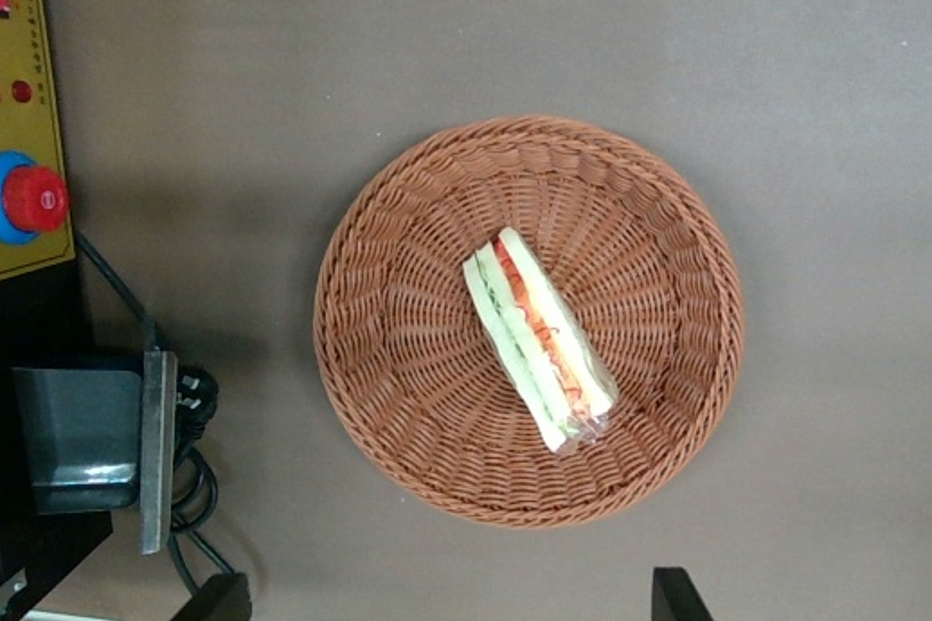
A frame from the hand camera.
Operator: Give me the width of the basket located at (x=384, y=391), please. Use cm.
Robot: 29.1 centimeters
